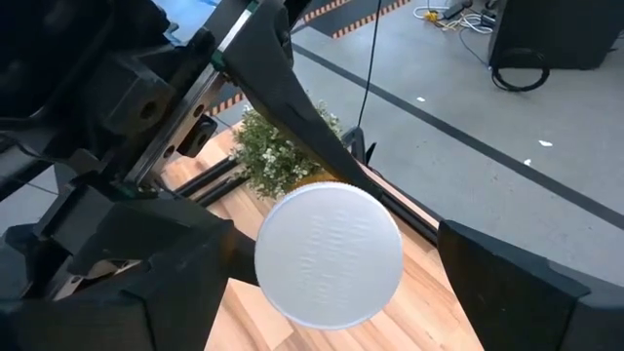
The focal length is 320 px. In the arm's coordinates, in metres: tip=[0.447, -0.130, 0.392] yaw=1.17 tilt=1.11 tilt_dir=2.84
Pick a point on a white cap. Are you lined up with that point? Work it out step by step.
White cap: at (328, 245)
Where the gripper would land if lowered vertically: (340, 230)
Offset right in the picture ≈ -0.003 m
Offset up in the picture ≈ -0.010 m
Picture right, in the arm's axes = (cos(yaw), sin(yaw)) = (cos(1.17), sin(1.17)) = (0.390, 0.921)
Picture up, in the arm's axes = (-sin(yaw), cos(yaw)) = (-0.921, 0.390)
Move = offset right * picture right + offset up * picture up = -0.003 * (0.390, 0.921) + (-0.010) * (-0.921, 0.390) = (0.008, -0.007) m
New position = tip + move = (0.447, -0.130) + (0.008, -0.007) = (0.455, -0.137) m
Length of the move = sqrt(0.008^2 + (-0.007)^2) = 0.011 m
Lined up (within 0.02 m)? 0.011 < 0.02, so yes
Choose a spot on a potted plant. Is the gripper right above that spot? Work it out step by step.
Potted plant: at (278, 166)
Where the gripper would land if lowered vertically: (340, 230)
Offset right in the picture ≈ -0.104 m
Offset up in the picture ≈ 0.266 m
Picture right, in the arm's axes = (cos(yaw), sin(yaw)) = (cos(1.17), sin(1.17)) = (0.390, 0.921)
Picture up, in the arm's axes = (-sin(yaw), cos(yaw)) = (-0.921, 0.390)
Move = offset right * picture right + offset up * picture up = -0.104 * (0.390, 0.921) + 0.266 * (-0.921, 0.390) = (-0.286, 0.008) m
New position = tip + move = (0.447, -0.130) + (-0.286, 0.008) = (0.161, -0.122) m
Length of the move = sqrt((-0.286)^2 + 0.008^2) = 0.286 m
Lined up (within 0.02 m)? 0.286 >= 0.02, so no
